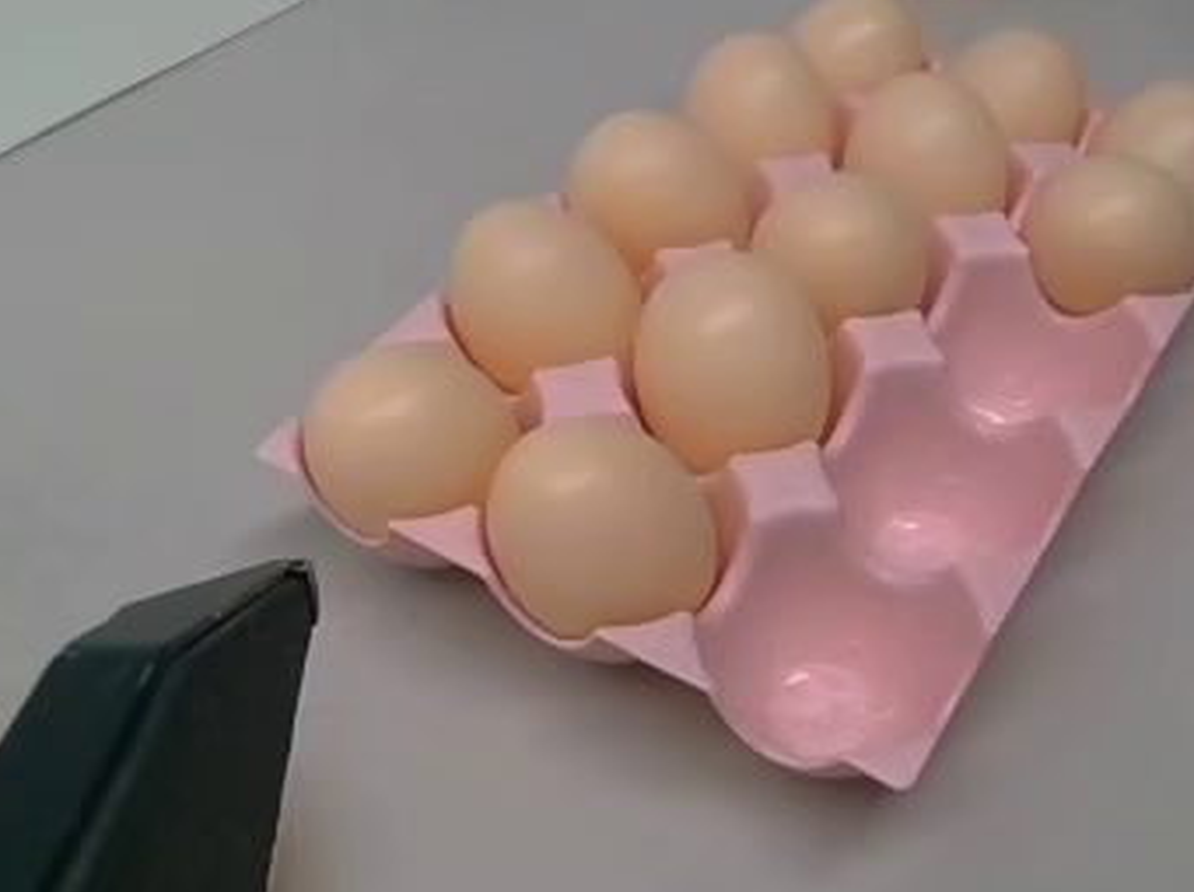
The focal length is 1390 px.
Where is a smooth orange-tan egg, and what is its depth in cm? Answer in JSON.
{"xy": [597, 526], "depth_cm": 22.9}
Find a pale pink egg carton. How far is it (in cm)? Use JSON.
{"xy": [887, 543], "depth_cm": 27.4}
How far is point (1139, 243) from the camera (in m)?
0.291
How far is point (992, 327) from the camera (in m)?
0.302
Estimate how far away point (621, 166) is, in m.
0.300
